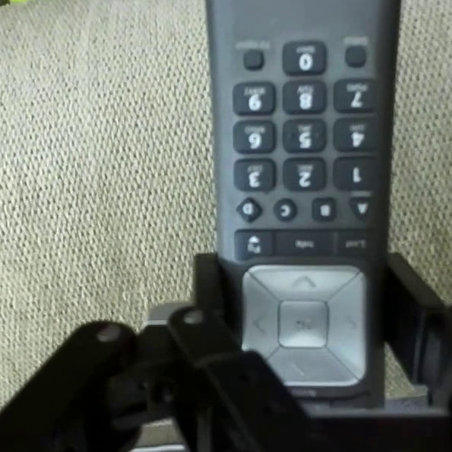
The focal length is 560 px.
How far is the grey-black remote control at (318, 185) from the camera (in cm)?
14.8
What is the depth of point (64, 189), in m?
0.26
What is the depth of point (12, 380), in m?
0.29
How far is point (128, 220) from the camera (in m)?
0.26
